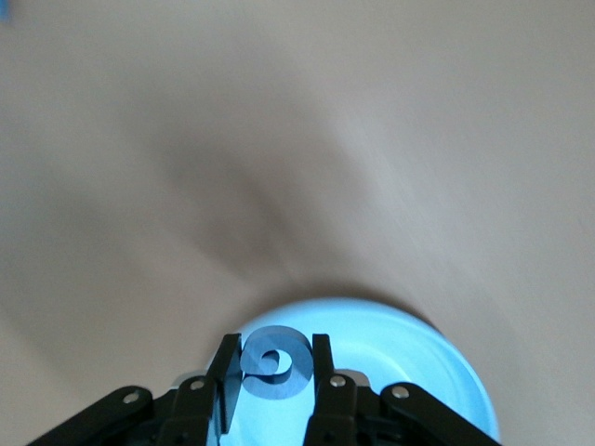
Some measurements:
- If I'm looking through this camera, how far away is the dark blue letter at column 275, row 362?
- approximately 15.0 cm
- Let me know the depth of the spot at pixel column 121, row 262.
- approximately 25.4 cm
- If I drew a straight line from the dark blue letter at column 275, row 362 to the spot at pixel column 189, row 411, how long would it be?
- approximately 5.3 cm
